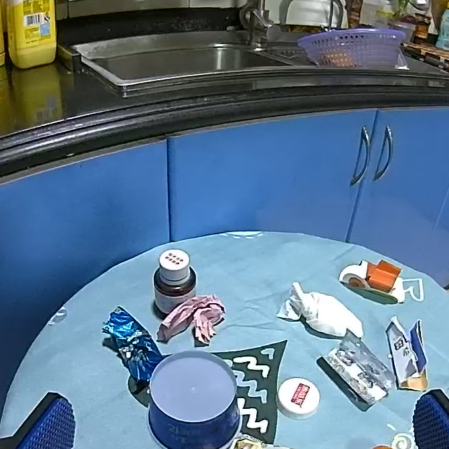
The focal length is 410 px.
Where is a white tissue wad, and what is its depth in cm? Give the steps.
Location: (322, 311)
Edge pixels: (288, 299), (362, 330)
Size in pixels = √((362 - 288)² + (330 - 299)²) = 80 px
True size ≈ 8.7 cm
Depth = focal length · true size / size in pixels = 410 · 8.7 / 80 = 44.6 cm
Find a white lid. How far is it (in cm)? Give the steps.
Location: (298, 396)
Edge pixels: (278, 397), (320, 397)
Size in pixels = 320 - 278 = 42 px
True size ≈ 3.9 cm
Depth = focal length · true size / size in pixels = 410 · 3.9 / 42 = 38.1 cm
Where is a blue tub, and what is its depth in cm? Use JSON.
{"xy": [193, 405], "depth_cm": 31.0}
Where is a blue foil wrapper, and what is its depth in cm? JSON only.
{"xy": [131, 348], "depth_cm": 38.3}
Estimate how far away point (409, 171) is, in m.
0.782
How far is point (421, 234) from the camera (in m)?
1.003
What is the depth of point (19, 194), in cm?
38.3
